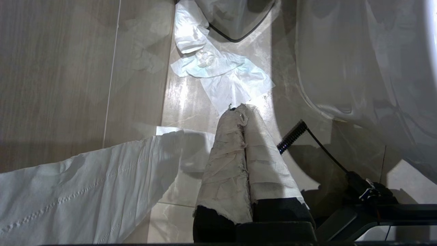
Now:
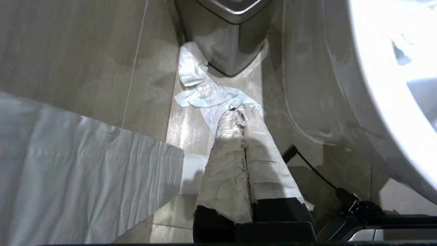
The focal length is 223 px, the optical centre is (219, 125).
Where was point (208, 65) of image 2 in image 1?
[209, 27]
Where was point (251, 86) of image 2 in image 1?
[259, 53]
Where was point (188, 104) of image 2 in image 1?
[186, 73]
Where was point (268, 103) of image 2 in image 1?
[277, 73]
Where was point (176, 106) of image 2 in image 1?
[173, 75]
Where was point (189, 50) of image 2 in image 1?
[186, 9]
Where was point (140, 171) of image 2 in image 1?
[125, 185]
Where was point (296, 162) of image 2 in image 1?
[304, 139]
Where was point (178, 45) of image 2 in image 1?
[173, 2]
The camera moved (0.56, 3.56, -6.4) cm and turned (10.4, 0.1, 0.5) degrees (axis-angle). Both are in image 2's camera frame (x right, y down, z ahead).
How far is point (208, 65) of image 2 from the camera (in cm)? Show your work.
Match in image 1: (209, 27)
Lens distortion: small
Corrected for the turn = (209, 27) rotated by (-10.4, -0.1, -0.5) degrees = (209, 72)
Parallax in y = 72 - 65 = 7 px, too small to triangulate
Depth ≈ 68.1 cm
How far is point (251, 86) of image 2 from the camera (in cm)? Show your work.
Match in image 1: (259, 53)
Lens distortion: small
Corrected for the turn = (259, 53) rotated by (-10.4, -0.1, -0.5) degrees = (257, 95)
Parallax in y = 95 - 86 = 9 px, too small to triangulate
Depth ≈ 67.3 cm
